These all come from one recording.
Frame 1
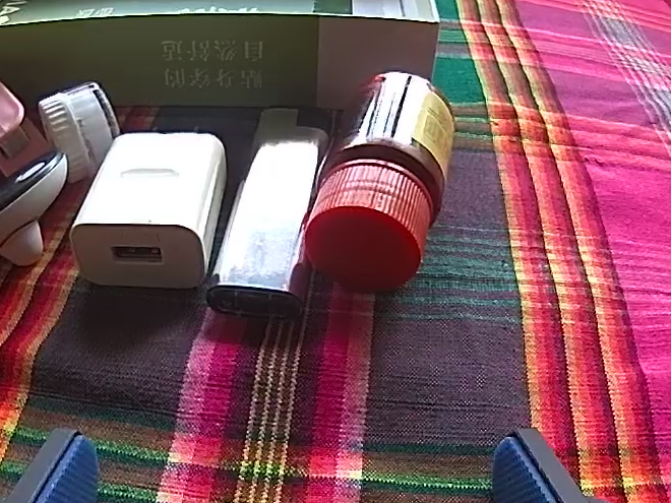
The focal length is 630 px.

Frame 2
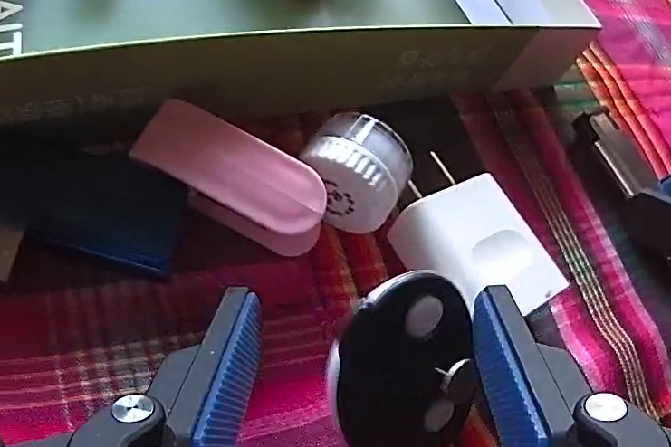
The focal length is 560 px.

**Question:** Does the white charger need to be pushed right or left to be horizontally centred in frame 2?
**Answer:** Left

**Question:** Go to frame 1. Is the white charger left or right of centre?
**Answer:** Left

